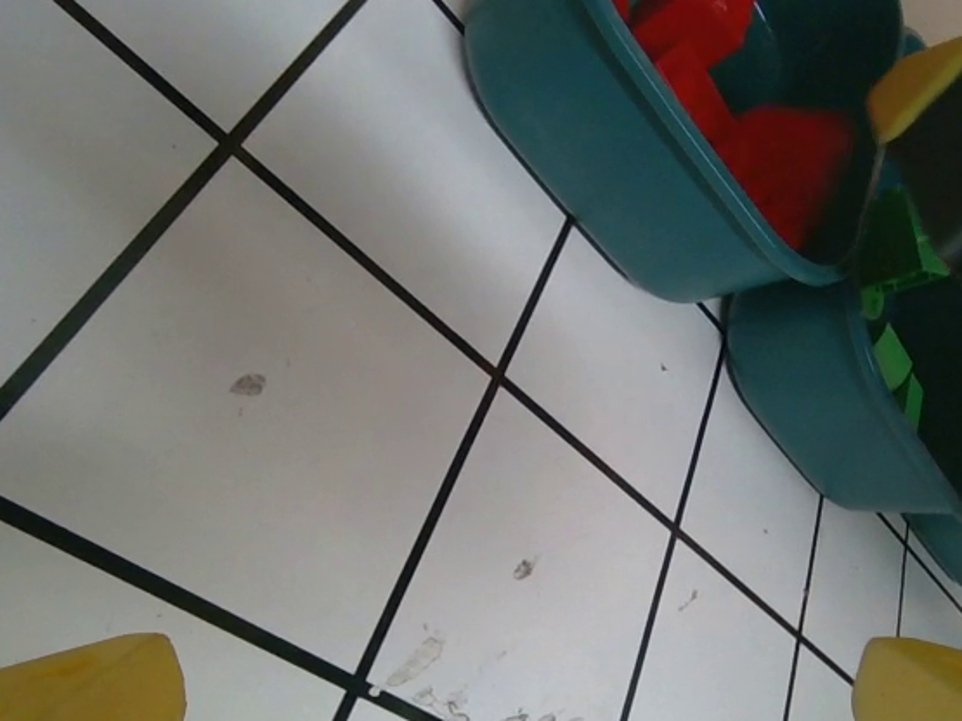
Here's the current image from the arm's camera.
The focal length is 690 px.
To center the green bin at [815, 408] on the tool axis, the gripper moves 12.4 cm to the right and 4.9 cm down.
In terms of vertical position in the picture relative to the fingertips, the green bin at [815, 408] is further up.
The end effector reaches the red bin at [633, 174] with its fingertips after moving 3.7 cm to the right, 4.6 cm up and 15.8 cm forward.
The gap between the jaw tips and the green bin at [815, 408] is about 22.9 cm.
